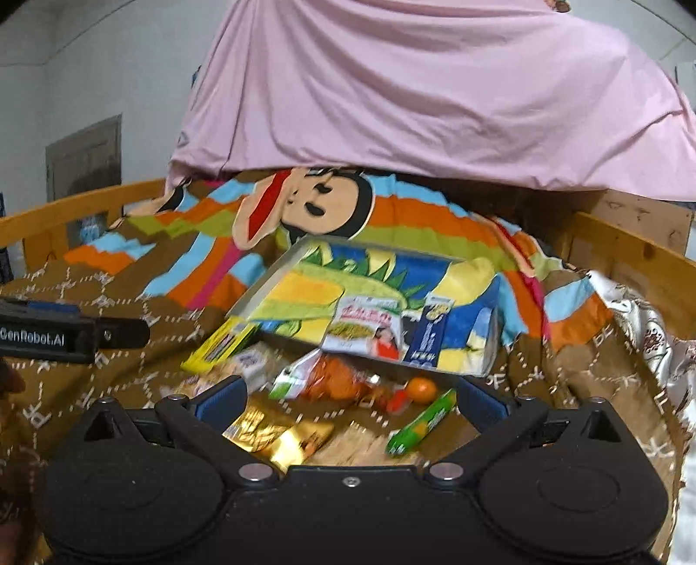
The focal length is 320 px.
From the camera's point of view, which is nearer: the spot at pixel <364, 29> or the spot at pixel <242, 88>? the spot at pixel <364, 29>
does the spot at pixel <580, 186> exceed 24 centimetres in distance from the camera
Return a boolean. true
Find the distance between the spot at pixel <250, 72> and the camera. 84.2 centimetres
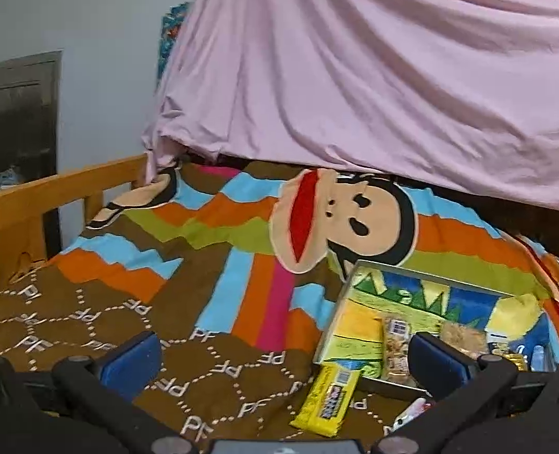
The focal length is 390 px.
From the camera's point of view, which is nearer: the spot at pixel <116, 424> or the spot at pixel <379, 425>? the spot at pixel <116, 424>
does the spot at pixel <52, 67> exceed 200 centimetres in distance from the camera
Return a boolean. false
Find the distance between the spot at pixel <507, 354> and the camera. 47.6 centimetres
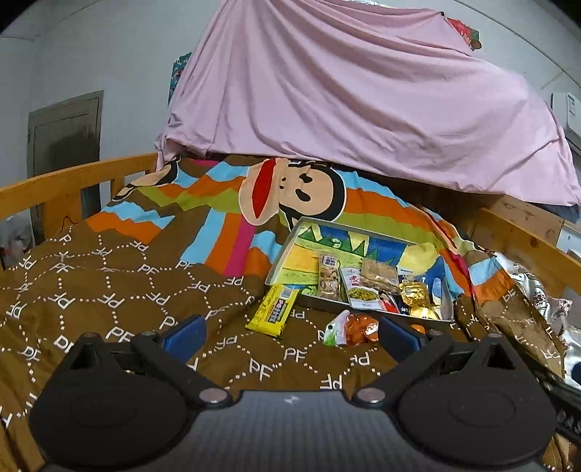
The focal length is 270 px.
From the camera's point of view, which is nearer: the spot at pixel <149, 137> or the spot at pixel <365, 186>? the spot at pixel <365, 186>
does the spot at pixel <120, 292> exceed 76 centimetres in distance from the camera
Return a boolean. false
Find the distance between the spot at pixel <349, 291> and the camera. 47.8 centimetres
